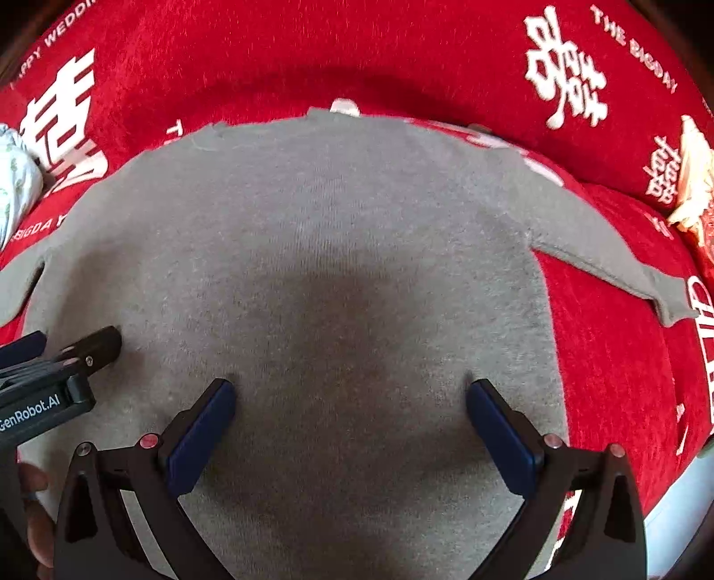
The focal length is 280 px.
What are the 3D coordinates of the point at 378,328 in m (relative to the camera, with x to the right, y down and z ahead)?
(0.013, 0.011, 0.121)

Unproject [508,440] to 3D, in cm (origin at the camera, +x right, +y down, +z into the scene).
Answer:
(5.1, 4.4, 6.9)

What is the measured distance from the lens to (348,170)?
187 mm

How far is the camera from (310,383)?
0.359 ft

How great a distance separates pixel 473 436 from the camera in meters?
0.10

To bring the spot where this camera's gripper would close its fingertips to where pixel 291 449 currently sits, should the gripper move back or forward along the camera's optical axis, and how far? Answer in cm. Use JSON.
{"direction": "back", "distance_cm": 3.3}

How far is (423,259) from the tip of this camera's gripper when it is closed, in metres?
0.07

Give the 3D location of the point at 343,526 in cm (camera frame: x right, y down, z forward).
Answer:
(-0.2, 8.7, 8.2)

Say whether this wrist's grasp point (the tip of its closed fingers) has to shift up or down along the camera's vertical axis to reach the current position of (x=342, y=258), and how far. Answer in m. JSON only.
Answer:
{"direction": "up", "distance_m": 0.060}

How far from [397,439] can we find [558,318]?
0.393 ft

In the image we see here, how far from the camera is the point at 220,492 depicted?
8.5 centimetres

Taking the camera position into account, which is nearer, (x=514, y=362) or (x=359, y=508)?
(x=359, y=508)

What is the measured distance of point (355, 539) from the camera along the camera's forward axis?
0.259 ft

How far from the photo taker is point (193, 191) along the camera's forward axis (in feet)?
0.59

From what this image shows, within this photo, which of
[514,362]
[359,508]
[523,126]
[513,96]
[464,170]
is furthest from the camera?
[523,126]

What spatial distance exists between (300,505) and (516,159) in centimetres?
31.9

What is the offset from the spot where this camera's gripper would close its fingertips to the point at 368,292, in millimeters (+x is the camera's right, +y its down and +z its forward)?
(8, -42, 1)

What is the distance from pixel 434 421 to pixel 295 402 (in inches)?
2.26

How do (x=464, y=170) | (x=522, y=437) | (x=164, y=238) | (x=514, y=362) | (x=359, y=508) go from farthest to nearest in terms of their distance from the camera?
(x=464, y=170) > (x=164, y=238) > (x=514, y=362) > (x=359, y=508) > (x=522, y=437)

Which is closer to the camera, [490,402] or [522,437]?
[522,437]

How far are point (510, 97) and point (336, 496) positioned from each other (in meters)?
0.41

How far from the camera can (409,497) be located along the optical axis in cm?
8.8

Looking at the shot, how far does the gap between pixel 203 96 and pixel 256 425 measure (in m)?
0.39

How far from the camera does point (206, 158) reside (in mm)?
212

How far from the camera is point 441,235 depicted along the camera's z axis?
0.15m

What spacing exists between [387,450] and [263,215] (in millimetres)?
146

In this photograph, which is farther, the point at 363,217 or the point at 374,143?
the point at 374,143
